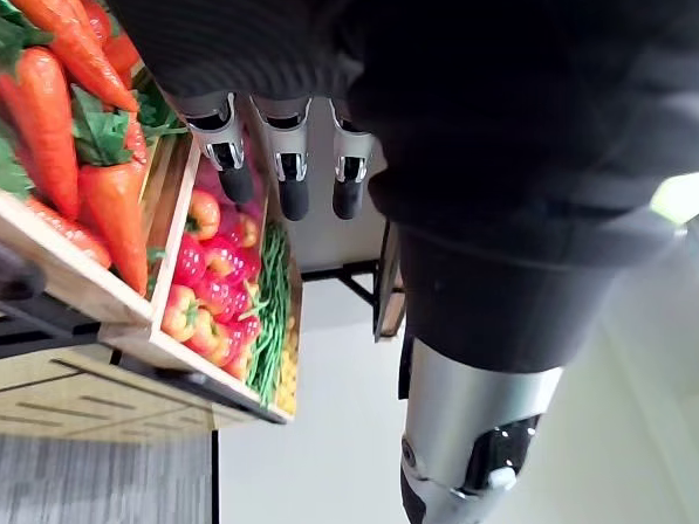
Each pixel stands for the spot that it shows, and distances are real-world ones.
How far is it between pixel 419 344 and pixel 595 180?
48 millimetres

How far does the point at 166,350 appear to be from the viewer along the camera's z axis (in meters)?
0.388

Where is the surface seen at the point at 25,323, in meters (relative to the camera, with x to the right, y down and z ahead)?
(-0.281, 0.054, 0.316)

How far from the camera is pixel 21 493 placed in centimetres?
85.6

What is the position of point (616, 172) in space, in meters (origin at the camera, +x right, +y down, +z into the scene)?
(0.040, -0.013, 0.052)

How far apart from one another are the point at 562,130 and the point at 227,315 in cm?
55.3

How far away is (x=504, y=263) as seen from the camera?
60 millimetres

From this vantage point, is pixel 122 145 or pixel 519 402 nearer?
pixel 519 402

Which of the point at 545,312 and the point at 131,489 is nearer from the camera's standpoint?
the point at 545,312

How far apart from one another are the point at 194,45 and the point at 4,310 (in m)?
0.331

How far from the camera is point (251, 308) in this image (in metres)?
0.650

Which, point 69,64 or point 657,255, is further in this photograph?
point 69,64

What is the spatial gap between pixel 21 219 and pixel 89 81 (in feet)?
0.320

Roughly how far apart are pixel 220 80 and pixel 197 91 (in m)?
0.011

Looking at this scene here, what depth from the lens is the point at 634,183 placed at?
5.3cm

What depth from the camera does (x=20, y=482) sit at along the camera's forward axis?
85.7cm

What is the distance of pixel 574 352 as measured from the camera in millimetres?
74

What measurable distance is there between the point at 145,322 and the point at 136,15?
33.8 cm

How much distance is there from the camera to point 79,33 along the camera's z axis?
222 mm

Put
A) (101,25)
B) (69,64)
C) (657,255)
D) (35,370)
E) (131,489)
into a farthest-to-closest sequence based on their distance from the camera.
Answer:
(131,489) > (35,370) > (101,25) > (69,64) > (657,255)

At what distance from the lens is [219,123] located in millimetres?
126

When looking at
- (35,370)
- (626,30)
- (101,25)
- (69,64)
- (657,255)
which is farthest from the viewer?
(35,370)

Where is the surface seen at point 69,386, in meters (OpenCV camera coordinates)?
(-0.397, 0.178, 0.514)
